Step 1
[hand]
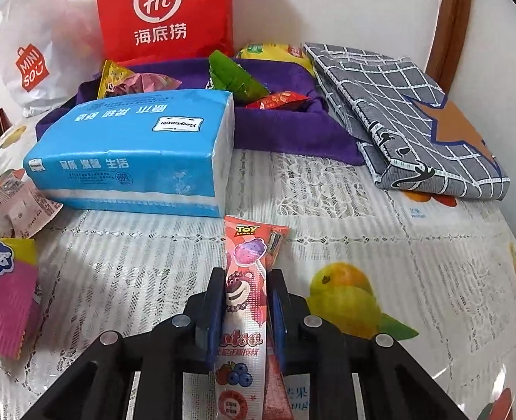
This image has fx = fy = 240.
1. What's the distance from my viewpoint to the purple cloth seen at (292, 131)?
about 19.2 cm
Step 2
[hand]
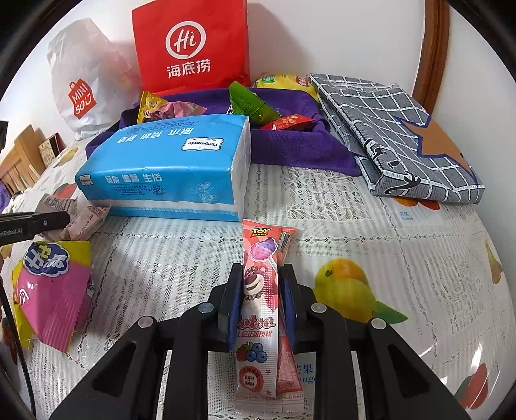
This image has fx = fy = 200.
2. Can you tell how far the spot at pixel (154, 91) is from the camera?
about 31.2 cm
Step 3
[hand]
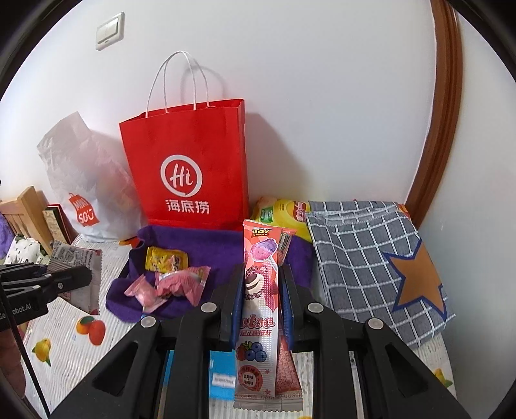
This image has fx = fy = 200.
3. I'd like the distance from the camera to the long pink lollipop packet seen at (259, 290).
about 9.5 cm
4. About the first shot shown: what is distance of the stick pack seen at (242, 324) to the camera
about 8.7 cm
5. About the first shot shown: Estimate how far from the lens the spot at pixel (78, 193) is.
about 13.3 cm
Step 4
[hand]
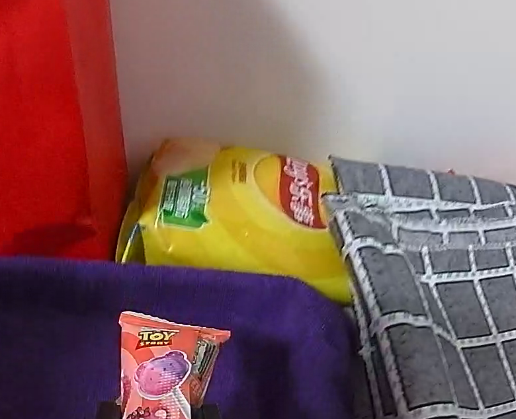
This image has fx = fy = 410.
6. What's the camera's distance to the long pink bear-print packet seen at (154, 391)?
about 9.6 cm
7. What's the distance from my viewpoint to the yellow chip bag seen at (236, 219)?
about 23.0 cm
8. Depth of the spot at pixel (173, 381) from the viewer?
about 9.9 cm
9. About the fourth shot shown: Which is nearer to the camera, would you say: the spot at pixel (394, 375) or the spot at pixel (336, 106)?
the spot at pixel (394, 375)
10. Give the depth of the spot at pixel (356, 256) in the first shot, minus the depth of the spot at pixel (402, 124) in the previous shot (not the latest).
-20.3 cm
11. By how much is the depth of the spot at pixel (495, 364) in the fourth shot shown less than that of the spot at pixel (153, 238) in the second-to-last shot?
18.7 cm
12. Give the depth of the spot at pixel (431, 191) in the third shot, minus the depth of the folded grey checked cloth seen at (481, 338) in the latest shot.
17.4 cm
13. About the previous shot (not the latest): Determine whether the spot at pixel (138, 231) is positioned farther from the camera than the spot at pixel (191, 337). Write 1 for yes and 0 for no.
1
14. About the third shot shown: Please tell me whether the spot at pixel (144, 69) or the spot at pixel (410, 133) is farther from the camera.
the spot at pixel (410, 133)
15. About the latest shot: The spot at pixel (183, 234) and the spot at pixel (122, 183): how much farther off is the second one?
about 4.2 cm
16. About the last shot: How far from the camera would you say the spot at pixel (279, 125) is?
about 29.4 cm
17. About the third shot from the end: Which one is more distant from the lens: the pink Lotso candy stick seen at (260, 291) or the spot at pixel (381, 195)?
the spot at pixel (381, 195)
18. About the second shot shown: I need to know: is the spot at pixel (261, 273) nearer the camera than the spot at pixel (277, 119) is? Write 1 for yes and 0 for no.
1
